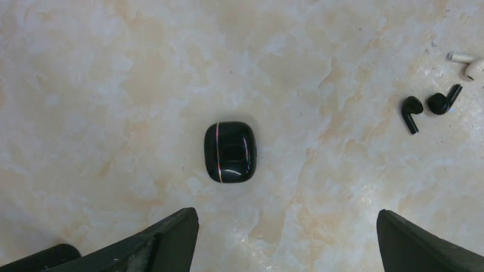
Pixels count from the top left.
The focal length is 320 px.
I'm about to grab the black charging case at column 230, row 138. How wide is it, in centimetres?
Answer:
I'd estimate 4.4 centimetres.
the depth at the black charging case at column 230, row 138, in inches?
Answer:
I'd say 10.6 inches.
